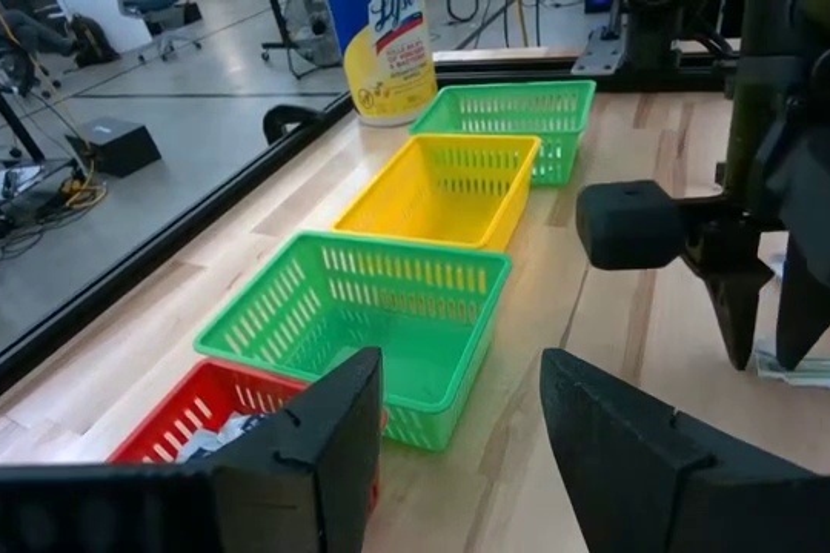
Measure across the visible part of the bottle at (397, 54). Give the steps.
Actual span ≈ 10.1 cm
Opposite edges: (344, 66), (430, 48)
Span in the image = sqrt((430 - 344)^2 + (66 - 48)^2) = 88 px
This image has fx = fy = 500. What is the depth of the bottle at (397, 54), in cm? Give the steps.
Depth = focal length * actual span / span in the image = 500 * 10.1 / 88 = 57.4 cm
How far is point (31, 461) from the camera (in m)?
0.300
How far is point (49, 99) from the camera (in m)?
3.166
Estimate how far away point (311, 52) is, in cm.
369.5
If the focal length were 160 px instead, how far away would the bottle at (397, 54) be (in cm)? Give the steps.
Depth = focal length * actual span / span in the image = 160 * 10.1 / 88 = 18.4 cm
